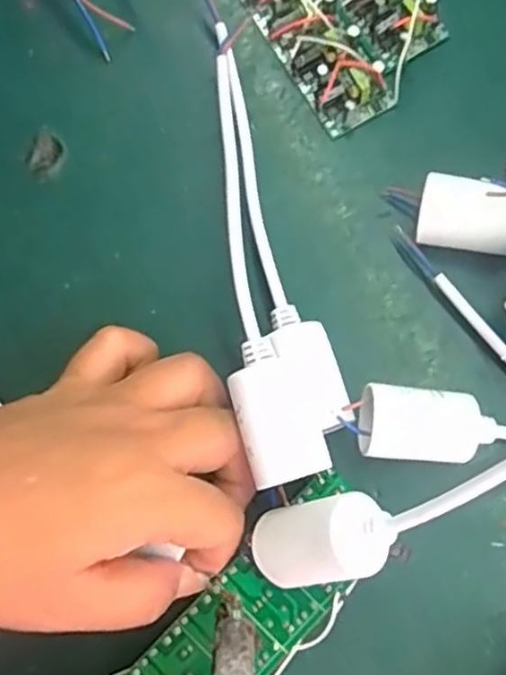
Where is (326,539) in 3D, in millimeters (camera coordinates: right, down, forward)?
(25, 67, 226)

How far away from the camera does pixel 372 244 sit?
30.9 centimetres

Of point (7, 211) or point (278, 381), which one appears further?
point (7, 211)

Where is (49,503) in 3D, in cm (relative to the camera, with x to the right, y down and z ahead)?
(-6.1, 5.1, 21.9)

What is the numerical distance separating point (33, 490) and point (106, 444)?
2.8 cm

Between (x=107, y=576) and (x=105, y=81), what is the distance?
0.726 feet

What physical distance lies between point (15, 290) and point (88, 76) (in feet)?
0.343

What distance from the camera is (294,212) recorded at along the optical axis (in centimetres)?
31.3

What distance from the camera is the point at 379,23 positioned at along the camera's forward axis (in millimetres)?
324

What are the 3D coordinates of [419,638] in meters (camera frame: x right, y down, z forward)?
(0.067, 0.121, 0.269)

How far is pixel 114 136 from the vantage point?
32.5 centimetres

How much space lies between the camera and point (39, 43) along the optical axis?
0.344m

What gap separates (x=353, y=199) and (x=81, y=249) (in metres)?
0.122

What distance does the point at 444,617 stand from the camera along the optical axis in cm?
27.2

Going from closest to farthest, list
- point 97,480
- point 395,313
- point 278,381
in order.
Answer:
point 97,480 → point 278,381 → point 395,313

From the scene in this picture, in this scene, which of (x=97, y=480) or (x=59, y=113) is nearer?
(x=97, y=480)

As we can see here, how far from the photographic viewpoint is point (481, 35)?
340 mm

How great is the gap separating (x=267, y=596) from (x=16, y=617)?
8.9 centimetres

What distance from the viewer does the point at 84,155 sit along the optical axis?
32.7cm

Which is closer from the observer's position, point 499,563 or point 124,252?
point 499,563

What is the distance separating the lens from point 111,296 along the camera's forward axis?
0.311 m

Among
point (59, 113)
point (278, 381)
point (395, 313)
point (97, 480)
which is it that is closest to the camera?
point (97, 480)

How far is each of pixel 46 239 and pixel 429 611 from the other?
22.9 cm
